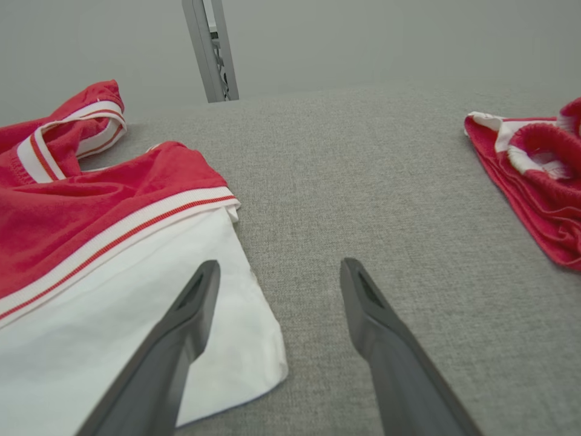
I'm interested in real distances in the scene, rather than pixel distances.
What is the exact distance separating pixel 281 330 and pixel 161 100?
63.3 centimetres

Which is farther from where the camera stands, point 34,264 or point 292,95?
point 292,95

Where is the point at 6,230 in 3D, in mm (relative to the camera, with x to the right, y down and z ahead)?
(-151, 6, 148)

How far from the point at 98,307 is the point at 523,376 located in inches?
6.61

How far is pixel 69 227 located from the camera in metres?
0.149

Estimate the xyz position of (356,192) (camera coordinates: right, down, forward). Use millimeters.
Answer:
(39, -15, 182)

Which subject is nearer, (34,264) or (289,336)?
(289,336)

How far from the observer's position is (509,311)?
0.123 meters

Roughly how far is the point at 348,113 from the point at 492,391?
0.234 metres

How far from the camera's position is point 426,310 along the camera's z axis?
0.406ft

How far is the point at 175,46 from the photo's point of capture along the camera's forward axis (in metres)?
0.564

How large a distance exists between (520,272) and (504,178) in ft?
0.227

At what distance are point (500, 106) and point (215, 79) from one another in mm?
509

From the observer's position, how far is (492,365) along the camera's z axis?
4.23 inches

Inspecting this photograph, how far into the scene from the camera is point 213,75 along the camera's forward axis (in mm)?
607

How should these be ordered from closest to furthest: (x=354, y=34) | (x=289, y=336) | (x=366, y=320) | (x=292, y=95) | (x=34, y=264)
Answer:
(x=366, y=320)
(x=289, y=336)
(x=34, y=264)
(x=292, y=95)
(x=354, y=34)

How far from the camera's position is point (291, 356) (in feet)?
0.363

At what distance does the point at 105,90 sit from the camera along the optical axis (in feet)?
0.789

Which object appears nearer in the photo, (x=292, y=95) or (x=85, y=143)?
(x=85, y=143)

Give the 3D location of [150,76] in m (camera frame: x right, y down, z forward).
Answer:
(-0.275, -0.277, 0.589)

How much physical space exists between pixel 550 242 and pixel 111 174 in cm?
23.8

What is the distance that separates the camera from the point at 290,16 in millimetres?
559

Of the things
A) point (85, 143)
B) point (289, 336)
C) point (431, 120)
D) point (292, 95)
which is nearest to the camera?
point (289, 336)
